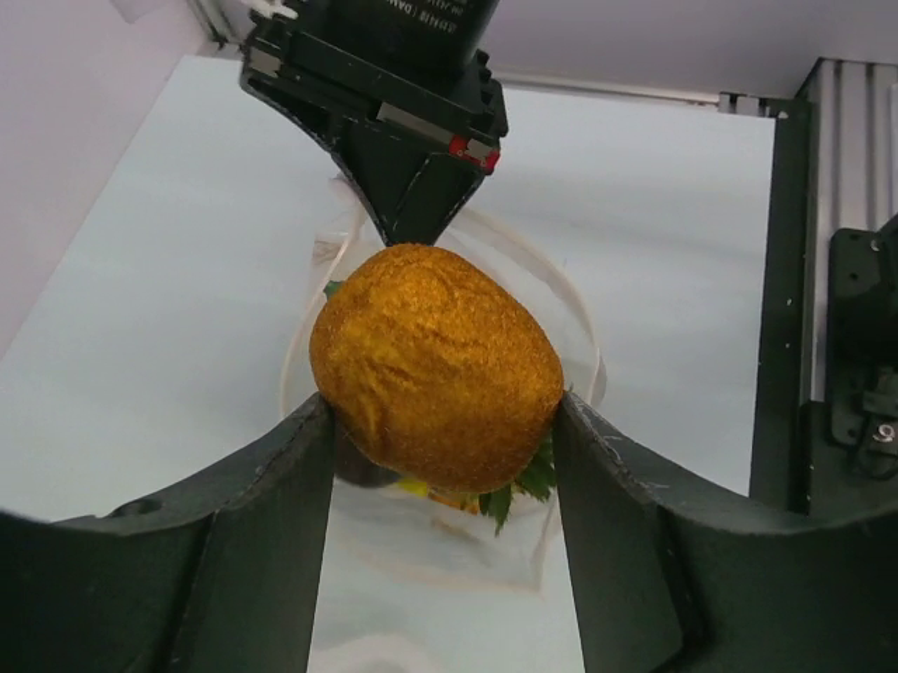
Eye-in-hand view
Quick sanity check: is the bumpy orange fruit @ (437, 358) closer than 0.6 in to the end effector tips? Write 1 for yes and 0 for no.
0
